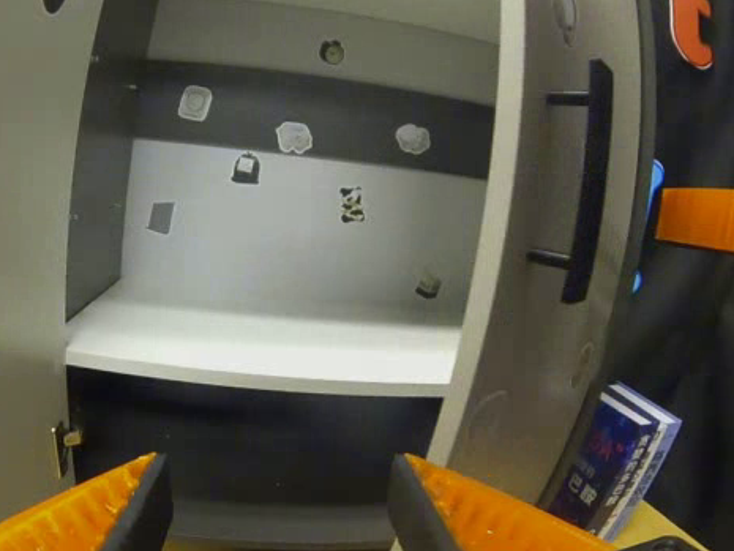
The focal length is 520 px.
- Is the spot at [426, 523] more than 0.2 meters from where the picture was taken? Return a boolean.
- False
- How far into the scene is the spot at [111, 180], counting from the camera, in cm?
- 48.9 centimeters.
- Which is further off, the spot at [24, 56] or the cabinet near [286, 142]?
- The cabinet near [286, 142].
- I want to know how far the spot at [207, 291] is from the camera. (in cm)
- 63.1 centimeters.
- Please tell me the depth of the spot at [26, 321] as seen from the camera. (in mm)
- 267 millimeters.
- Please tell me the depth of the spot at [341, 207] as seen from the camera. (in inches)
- 24.9 inches.
